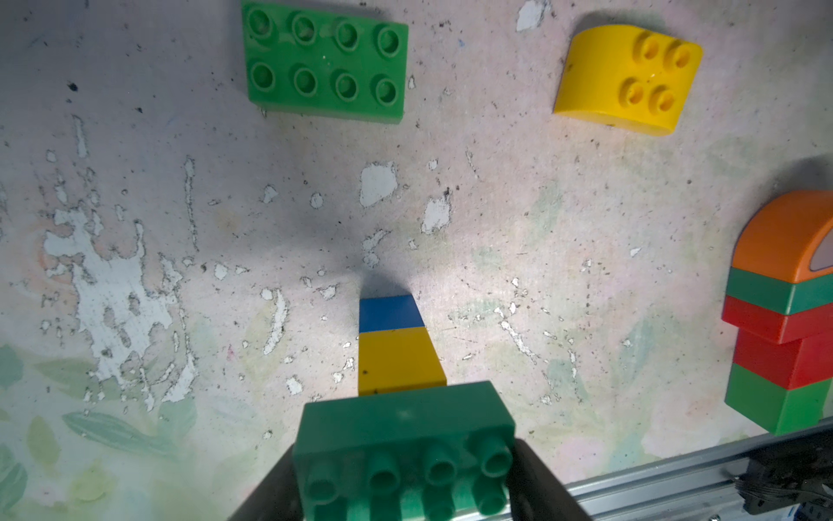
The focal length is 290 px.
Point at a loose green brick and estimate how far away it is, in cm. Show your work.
Pixel: (324, 64)
Edge pixels: (244, 51), (405, 75)
Size in the image = √((405 − 244)² + (75 − 51)²) = 163 px
Actual size ≈ 6.2 cm
Distance = focal length × actual size ÷ size in the image = 290 × 6.2 ÷ 163 = 11.0 cm
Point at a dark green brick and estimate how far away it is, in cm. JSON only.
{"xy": [406, 424], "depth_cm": 8.0}
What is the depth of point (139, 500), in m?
0.199
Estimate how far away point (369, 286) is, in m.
0.166
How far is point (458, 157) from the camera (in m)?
0.149
